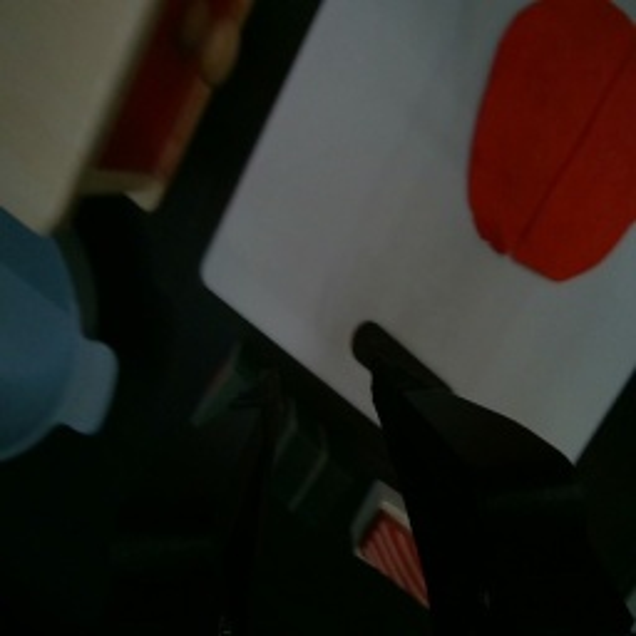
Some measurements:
Seen from the camera, the spot at pixel 16,344 lies at a depth of 26.0 cm.
The spot at pixel 378,314 has a depth from the camera of 26.0 cm.
The Euclidean distance from the spot at pixel 378,314 to the spot at pixel 274,542 measures 14.7 cm.
Measured from the camera, the spot at pixel 274,542 is 28.5 cm away.
